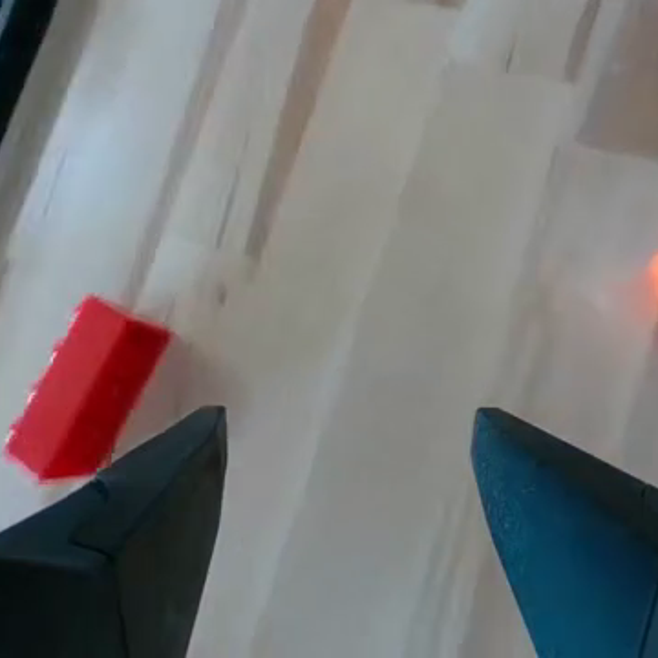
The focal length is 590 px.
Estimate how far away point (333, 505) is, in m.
0.194
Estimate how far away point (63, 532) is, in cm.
6.2
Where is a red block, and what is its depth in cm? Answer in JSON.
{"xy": [105, 359], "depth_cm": 19.8}
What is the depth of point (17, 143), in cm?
26.0
